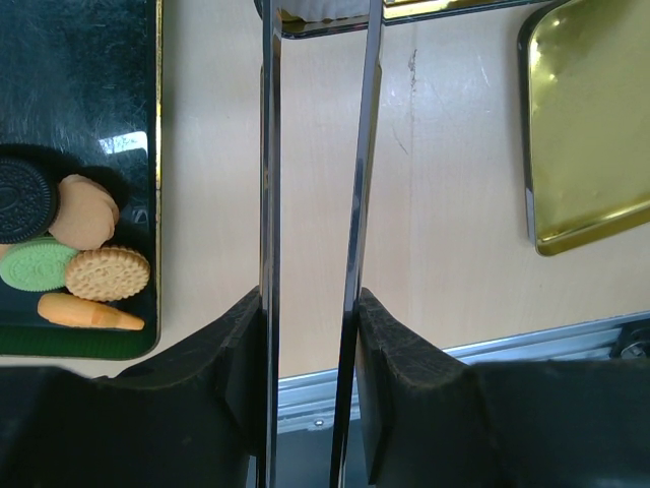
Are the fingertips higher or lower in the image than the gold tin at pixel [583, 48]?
The fingertips are lower in the image.
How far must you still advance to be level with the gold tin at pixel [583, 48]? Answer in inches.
In the pointing direction, the distance still to close between the jaws and the gold tin at pixel [583, 48] is 5.8 in.
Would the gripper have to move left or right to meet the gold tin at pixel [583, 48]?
With the gripper as reference, the gold tin at pixel [583, 48] sits to the right.
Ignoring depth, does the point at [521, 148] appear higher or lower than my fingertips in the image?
In the image, the point at [521, 148] appears higher than the fingertips.
